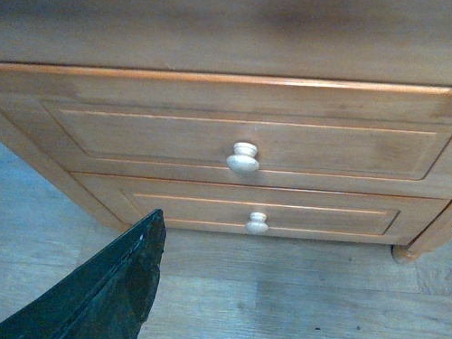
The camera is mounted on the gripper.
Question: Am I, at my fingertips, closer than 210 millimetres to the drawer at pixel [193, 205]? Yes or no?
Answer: No.

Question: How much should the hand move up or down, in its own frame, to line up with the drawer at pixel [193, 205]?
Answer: Down by 189 millimetres.

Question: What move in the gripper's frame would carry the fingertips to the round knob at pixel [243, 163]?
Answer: Left by 32 millimetres, then down by 74 millimetres, then forward by 137 millimetres.

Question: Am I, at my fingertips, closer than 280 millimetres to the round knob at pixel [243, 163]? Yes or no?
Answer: Yes.

